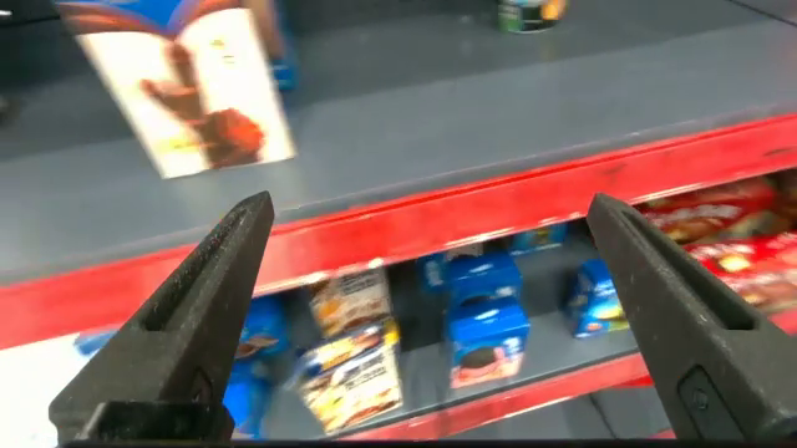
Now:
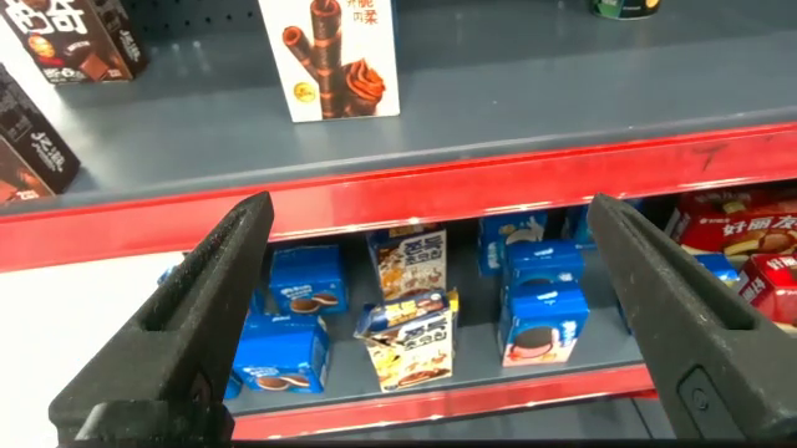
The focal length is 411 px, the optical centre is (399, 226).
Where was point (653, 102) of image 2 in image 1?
[558, 124]
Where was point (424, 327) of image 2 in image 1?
[359, 367]
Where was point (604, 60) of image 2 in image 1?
[510, 78]
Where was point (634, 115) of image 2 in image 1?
[540, 140]
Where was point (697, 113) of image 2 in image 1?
[602, 134]
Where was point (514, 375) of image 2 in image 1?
[466, 395]
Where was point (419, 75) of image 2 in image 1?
[316, 108]
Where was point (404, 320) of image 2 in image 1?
[338, 362]
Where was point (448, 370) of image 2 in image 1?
[397, 400]
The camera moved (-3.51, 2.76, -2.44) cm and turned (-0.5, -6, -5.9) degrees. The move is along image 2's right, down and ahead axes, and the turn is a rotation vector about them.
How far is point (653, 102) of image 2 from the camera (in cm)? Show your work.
In image 1: (558, 124)
Lens distortion: small
Without the rotation = (558, 124) rotated by (0.5, 6, 5.9) degrees = (621, 135)
Disparity in y = 135 − 102 = 33 px
Pixels from centre = 135 − 226 = -91 px
Depth = (focal length × move down − pixels from centre × move ahead) / disparity = (411 × 2.76 − (-91) × (-2.44)) / 33 = (1134.36 − 222.04) / 33 = 912.32 / 33 = 27.6 cm
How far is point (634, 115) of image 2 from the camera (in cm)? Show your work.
In image 1: (540, 140)
Lens distortion: small
Without the rotation = (540, 140) rotated by (0.5, 6, 5.9) degrees = (599, 150)
Disparity in x = 599 − 634 = -35 px
Pixels from centre = 599 − 399 = 200 px
Depth = (focal length × move right − pixels from centre × move ahead) / disparity = (411 × (-3.51) − 200 × (-2.44)) / (-35) = (-1442.61 − (-488)) / (-35) = -954.61 / (-35) = 27.3 cm
